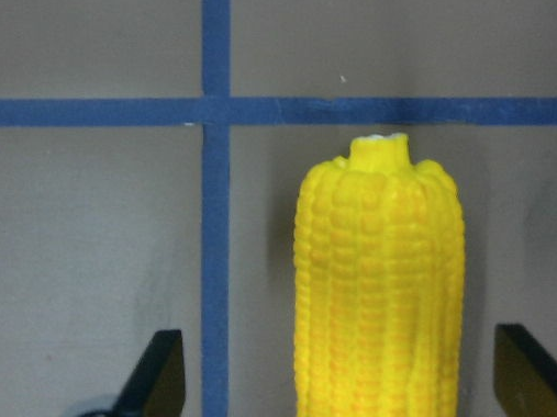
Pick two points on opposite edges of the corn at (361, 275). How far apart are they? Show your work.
Real size: about 4.9 cm
Opposite edges: (296, 275), (463, 275)
Apparent size = 463 - 296 = 167 px
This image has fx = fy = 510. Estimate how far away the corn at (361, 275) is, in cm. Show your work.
Distance = focal length * real size / apparent size = 510 * 4.9 / 167 = 15.0 cm
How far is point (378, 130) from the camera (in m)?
0.178
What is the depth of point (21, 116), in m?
0.181
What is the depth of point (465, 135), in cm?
17.7
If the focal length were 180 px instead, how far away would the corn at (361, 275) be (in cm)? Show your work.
Distance = focal length * real size / apparent size = 180 * 4.9 / 167 = 5.3 cm
